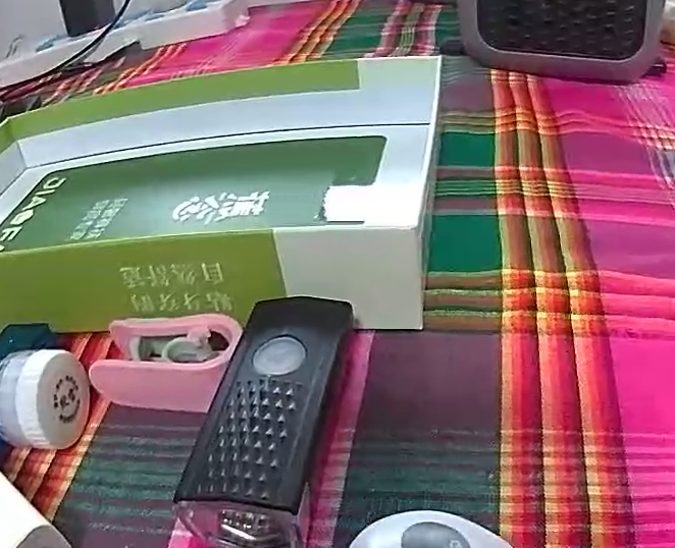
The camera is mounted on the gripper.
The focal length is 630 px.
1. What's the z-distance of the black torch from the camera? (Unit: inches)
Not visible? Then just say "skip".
approximately 5.1 inches
